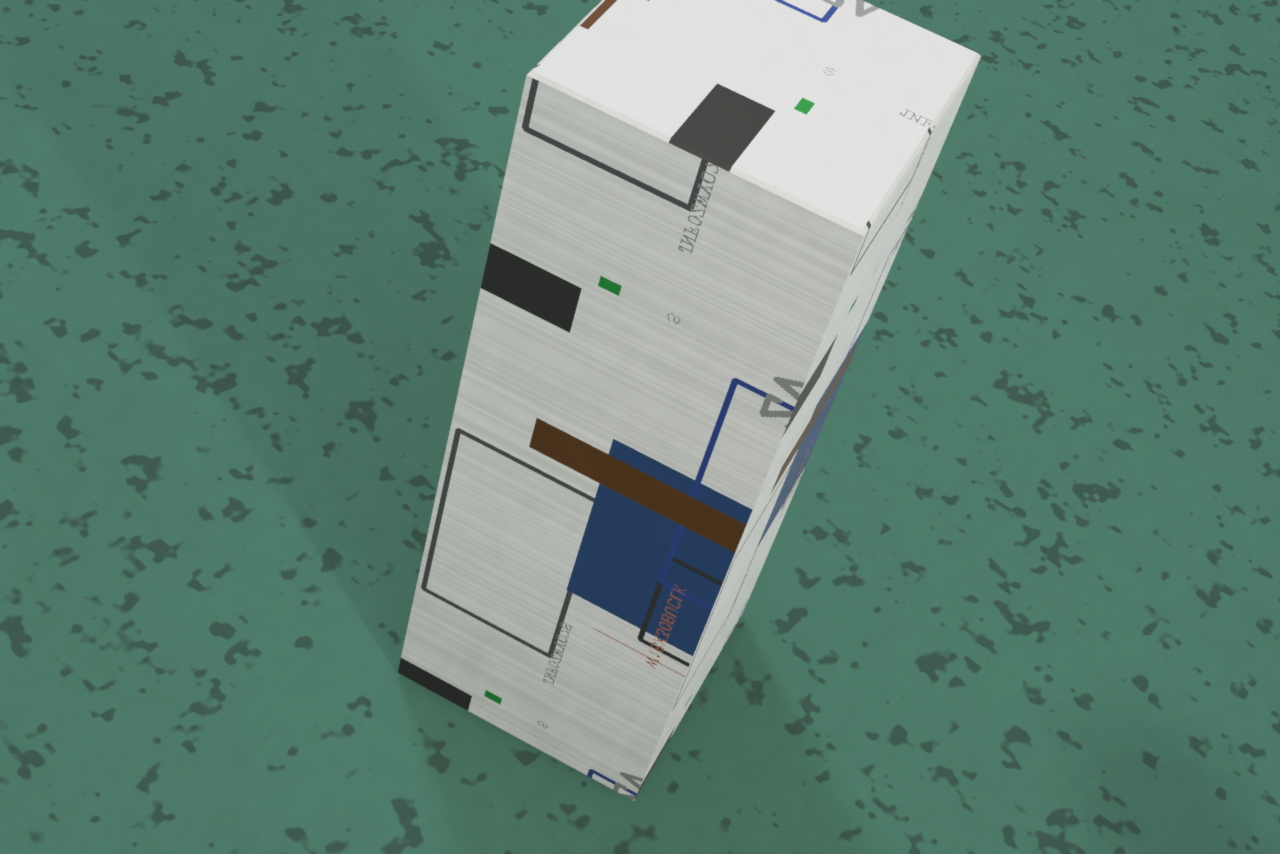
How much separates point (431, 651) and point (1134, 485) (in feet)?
0.794

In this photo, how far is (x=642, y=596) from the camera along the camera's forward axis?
40.6 centimetres

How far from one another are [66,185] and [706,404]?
0.281 meters

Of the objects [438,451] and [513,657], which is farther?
[438,451]

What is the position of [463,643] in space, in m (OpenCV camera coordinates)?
(-0.043, 0.052, 0.445)

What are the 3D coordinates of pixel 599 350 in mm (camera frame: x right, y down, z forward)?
(-8, -15, 366)

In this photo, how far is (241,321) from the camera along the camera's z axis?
1.761ft

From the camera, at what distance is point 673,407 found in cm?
36.7

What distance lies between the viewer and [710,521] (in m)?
0.382

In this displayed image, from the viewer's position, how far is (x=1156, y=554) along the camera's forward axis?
55.5 cm

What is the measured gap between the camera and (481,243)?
584 mm

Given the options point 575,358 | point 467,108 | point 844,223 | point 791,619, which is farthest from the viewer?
point 467,108

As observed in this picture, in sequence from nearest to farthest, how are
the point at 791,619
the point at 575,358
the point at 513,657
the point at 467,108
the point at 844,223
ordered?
the point at 844,223 < the point at 575,358 < the point at 513,657 < the point at 791,619 < the point at 467,108

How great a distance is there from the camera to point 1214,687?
523 mm

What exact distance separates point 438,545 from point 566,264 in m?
0.097

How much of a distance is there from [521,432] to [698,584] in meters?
0.050

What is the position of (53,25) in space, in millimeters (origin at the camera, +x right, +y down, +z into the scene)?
(-195, -134, 611)

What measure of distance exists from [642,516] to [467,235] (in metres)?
0.218

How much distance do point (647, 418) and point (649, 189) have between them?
0.180ft

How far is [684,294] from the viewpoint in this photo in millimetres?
348

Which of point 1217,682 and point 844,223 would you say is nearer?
point 844,223

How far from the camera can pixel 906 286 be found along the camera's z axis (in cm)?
61.6

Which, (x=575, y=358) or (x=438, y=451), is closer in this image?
(x=575, y=358)
